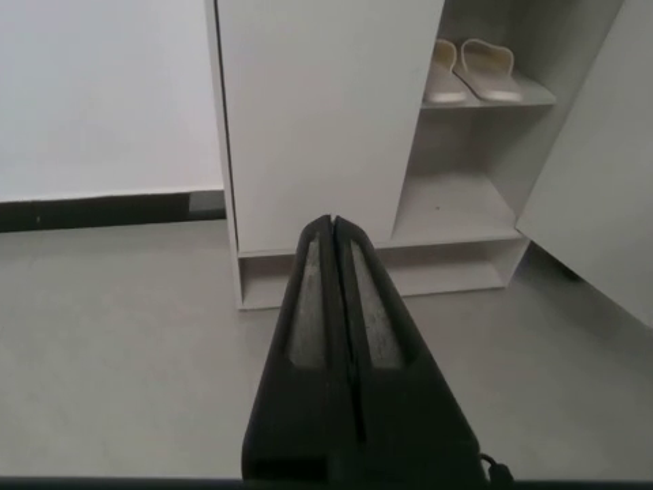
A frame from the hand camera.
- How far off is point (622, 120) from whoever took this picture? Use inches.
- approximately 24.6 in
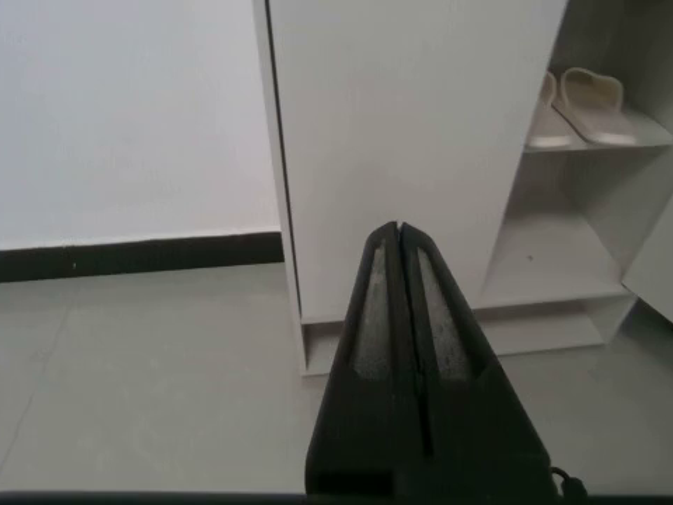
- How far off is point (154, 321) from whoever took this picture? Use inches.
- approximately 32.9 in
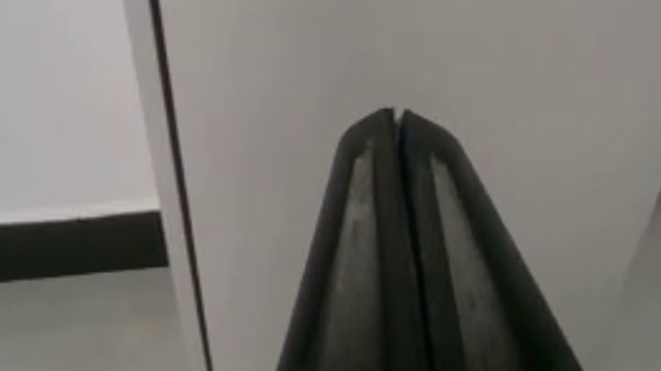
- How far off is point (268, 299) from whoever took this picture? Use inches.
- approximately 17.3 in
